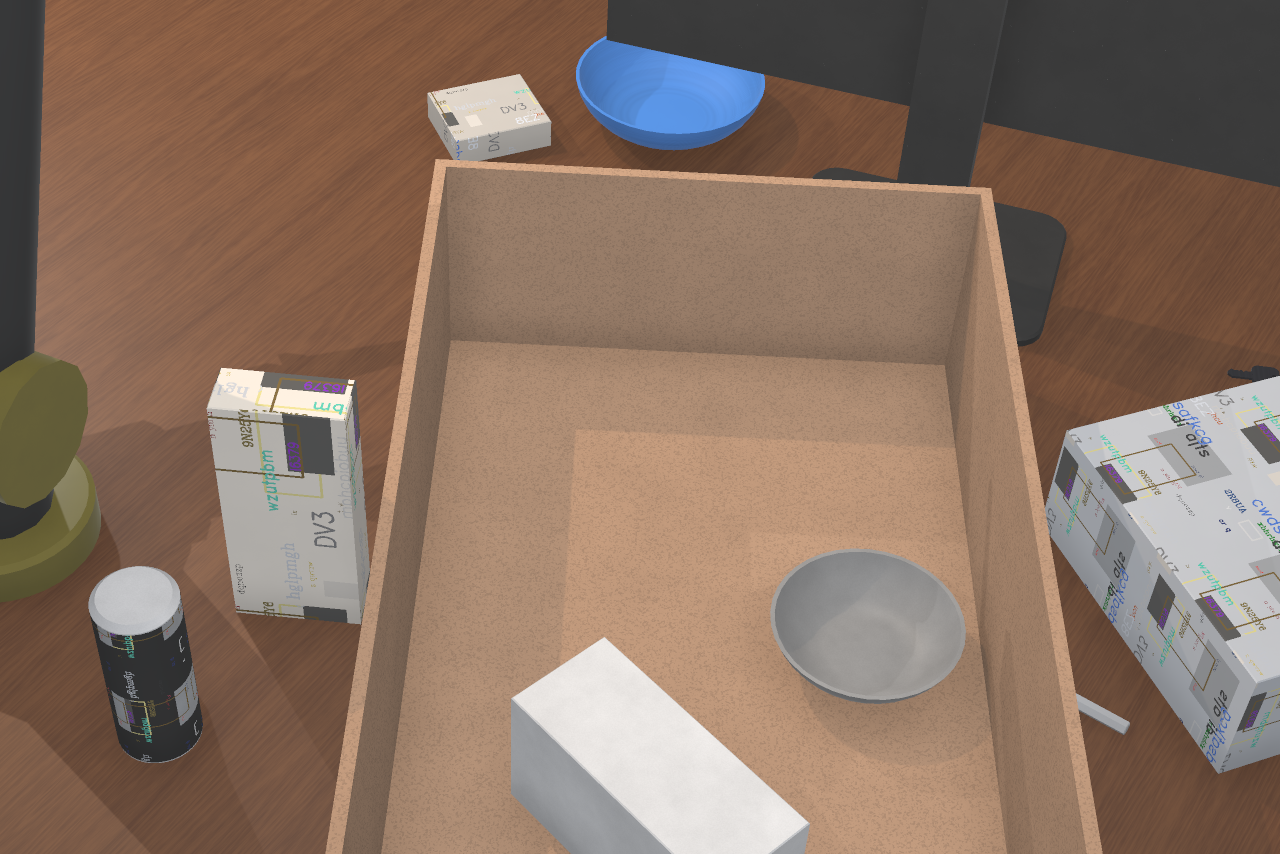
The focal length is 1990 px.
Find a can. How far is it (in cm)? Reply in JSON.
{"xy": [146, 663], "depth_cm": 117.6}
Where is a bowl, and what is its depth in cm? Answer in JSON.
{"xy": [867, 625], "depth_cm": 134.7}
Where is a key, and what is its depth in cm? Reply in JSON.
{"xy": [1254, 373], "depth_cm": 155.4}
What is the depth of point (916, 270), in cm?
147.8
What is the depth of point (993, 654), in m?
1.299
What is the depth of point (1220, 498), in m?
1.325
